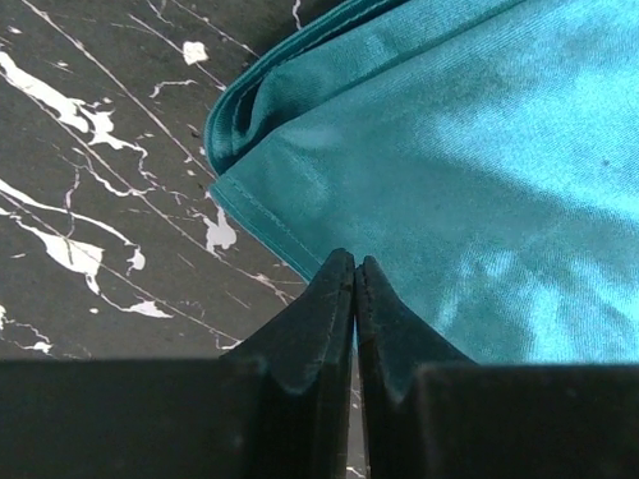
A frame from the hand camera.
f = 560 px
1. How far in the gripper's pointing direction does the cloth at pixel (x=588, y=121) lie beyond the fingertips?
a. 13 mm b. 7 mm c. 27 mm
c
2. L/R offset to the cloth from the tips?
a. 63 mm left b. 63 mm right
b
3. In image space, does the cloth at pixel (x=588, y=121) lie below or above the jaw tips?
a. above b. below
a
